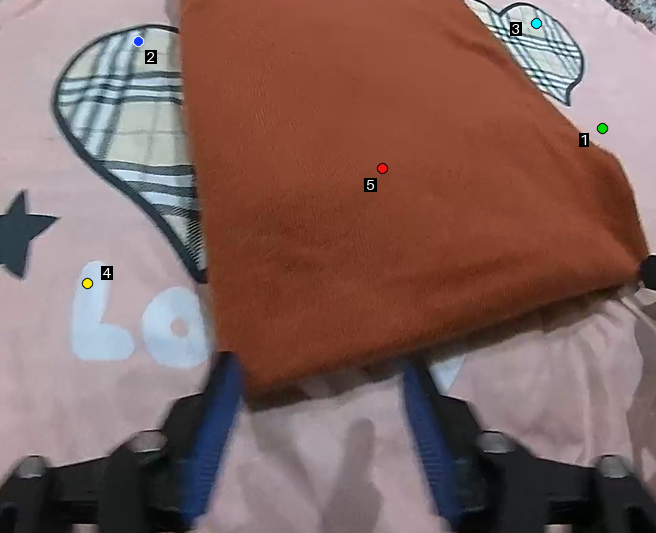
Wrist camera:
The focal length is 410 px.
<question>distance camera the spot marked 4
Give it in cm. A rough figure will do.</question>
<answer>14</answer>
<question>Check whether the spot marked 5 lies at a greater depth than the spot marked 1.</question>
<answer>no</answer>
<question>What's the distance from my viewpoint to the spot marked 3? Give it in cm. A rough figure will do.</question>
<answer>39</answer>
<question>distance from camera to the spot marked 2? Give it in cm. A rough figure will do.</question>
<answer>22</answer>
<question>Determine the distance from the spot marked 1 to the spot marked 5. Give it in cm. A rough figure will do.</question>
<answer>28</answer>
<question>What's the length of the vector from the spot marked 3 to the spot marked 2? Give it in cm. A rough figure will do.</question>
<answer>43</answer>
